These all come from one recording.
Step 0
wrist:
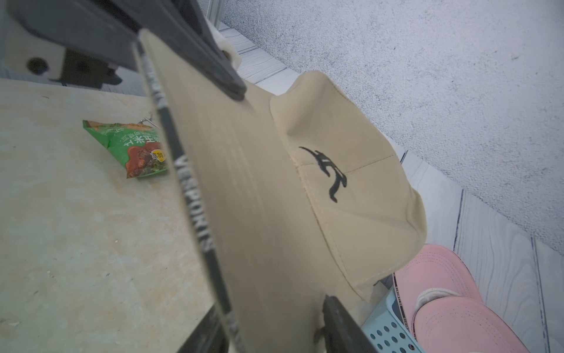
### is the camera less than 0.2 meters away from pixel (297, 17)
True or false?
false

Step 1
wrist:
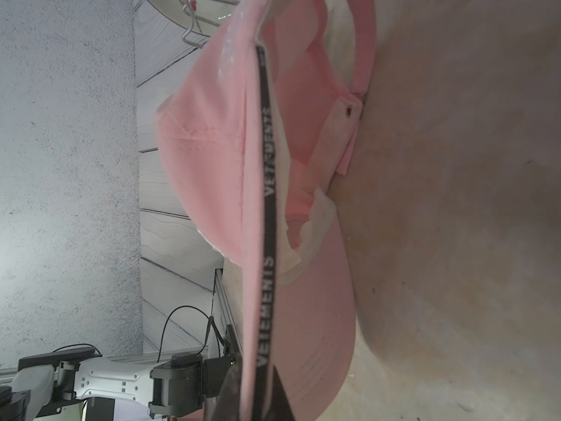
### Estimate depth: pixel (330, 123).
~0.201 meters

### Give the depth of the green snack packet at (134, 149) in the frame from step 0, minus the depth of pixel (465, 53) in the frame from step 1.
0.183 meters

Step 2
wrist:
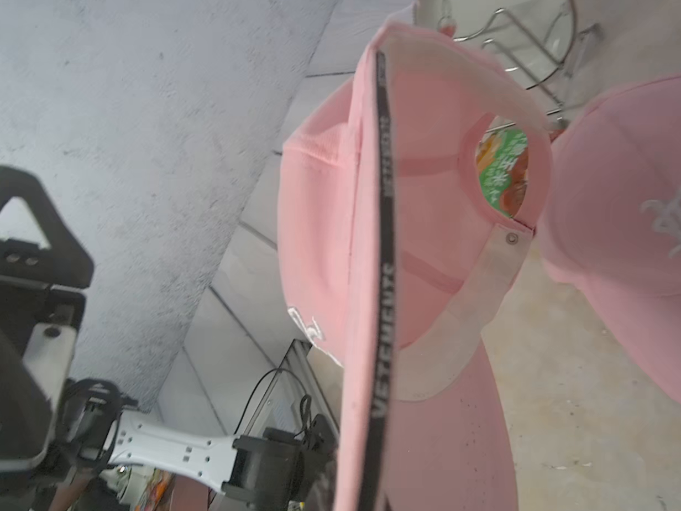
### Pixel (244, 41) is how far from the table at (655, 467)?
~0.847 meters

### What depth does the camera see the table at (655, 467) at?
~0.243 meters

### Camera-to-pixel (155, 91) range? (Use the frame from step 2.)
~0.700 meters

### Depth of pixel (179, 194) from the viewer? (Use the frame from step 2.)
~0.768 meters

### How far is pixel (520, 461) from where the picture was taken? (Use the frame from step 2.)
~0.308 meters

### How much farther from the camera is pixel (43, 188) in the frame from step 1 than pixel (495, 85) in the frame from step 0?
0.163 meters

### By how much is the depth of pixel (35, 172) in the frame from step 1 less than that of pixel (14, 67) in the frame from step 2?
0.109 meters

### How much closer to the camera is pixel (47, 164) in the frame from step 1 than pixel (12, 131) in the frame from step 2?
0.123 meters

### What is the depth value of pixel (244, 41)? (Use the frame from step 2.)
~0.763 meters

